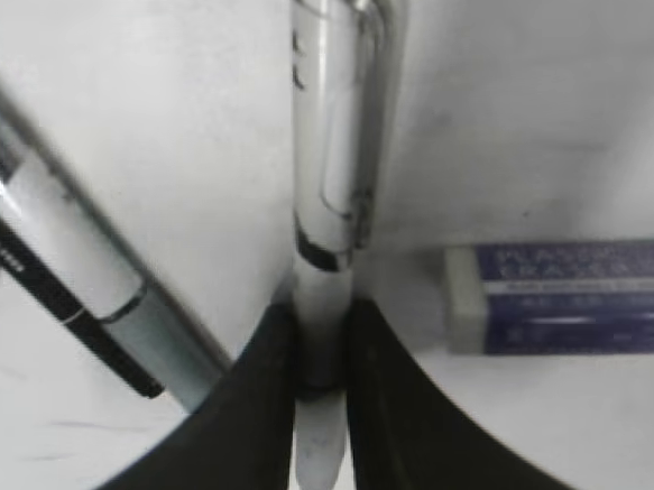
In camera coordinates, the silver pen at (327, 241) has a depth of 10 cm.
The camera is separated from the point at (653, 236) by 10 cm.
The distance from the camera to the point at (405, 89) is 9 cm.
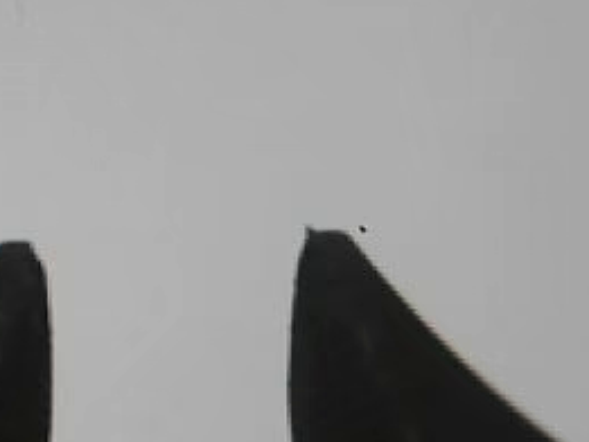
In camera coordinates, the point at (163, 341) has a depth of 35 cm.
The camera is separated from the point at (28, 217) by 37 cm.
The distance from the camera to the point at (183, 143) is 39 cm.
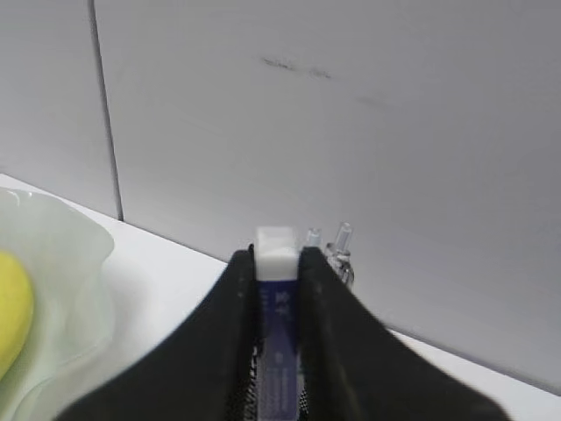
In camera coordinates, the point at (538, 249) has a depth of 24 cm.
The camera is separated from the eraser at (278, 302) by 11 cm.
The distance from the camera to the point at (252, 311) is 10 cm.
